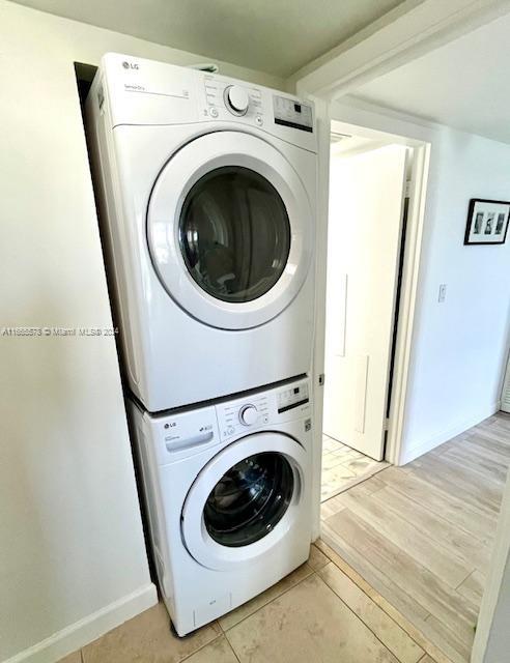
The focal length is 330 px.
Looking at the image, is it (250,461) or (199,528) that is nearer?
(199,528)

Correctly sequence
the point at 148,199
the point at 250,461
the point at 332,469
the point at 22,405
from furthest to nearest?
1. the point at 332,469
2. the point at 250,461
3. the point at 22,405
4. the point at 148,199

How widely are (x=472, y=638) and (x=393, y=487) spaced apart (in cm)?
83

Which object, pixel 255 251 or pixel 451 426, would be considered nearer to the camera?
pixel 255 251

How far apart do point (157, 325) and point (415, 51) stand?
1.08m

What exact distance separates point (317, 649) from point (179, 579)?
0.58 m

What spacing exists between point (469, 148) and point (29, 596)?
3.02m

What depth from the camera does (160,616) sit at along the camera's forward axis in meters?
1.31

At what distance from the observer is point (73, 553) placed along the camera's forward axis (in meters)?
1.17

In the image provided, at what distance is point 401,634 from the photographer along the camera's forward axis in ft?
4.01

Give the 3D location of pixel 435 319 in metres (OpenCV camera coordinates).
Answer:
(1.18, -0.08, 2.12)

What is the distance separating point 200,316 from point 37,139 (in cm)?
67

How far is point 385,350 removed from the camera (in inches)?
81.3

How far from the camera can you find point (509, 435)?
258cm

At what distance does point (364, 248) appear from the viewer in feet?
6.83

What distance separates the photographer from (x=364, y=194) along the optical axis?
2.02 m

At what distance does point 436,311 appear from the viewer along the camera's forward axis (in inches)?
82.9

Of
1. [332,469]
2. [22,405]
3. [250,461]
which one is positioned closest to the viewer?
[22,405]

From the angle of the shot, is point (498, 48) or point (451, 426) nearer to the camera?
point (498, 48)

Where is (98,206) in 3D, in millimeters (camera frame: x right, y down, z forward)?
(-515, -412, 1073)

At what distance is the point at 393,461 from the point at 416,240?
1457mm

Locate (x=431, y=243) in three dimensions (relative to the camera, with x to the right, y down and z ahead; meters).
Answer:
(1.05, -0.52, 1.93)

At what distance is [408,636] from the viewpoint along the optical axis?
47.9 inches
